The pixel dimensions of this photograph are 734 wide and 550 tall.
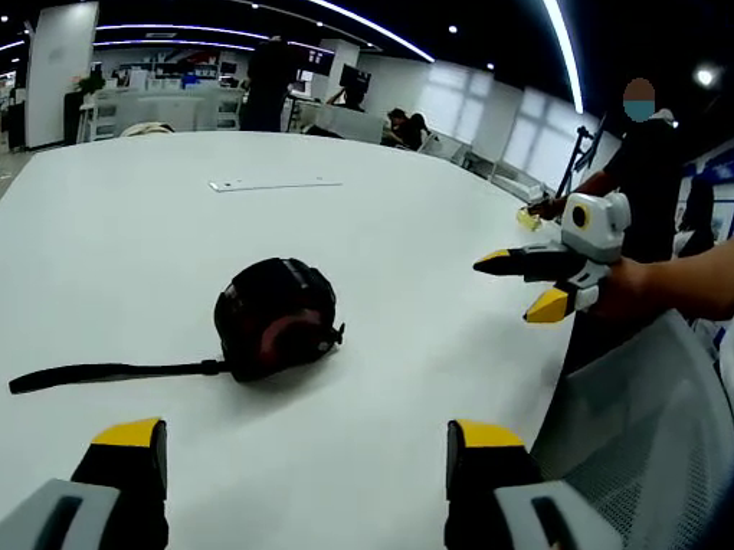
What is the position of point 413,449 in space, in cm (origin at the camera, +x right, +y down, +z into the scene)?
(4.0, 13.1, 20.2)

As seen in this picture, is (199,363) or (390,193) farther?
(390,193)

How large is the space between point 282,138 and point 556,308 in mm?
1037

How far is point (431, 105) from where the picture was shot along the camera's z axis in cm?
574.3

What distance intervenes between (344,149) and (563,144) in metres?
5.316

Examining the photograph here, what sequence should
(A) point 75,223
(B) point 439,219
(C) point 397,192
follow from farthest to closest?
(C) point 397,192, (B) point 439,219, (A) point 75,223

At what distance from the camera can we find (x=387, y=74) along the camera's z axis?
617.9 centimetres

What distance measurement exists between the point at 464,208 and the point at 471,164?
16.599 feet

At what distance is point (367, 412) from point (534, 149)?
19.892 feet

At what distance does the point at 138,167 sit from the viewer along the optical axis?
18.89 inches

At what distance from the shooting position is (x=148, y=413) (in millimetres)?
150

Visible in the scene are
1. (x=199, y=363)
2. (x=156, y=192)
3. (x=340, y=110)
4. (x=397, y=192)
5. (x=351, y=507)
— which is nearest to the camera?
(x=351, y=507)

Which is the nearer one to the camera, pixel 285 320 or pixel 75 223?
pixel 285 320

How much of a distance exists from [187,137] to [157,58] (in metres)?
6.076

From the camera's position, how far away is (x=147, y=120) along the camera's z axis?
850 millimetres

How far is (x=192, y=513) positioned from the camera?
0.367 feet

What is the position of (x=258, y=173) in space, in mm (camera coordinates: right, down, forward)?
(-229, -223, 601)

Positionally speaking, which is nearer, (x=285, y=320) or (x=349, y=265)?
(x=285, y=320)

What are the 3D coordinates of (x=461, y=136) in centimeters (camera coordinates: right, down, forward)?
(198.8, -279.5, 552.0)

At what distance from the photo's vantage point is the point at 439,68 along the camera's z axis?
17.850ft

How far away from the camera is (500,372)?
0.309 metres

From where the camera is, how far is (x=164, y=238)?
31.5 centimetres

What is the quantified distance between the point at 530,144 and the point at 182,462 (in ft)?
20.423
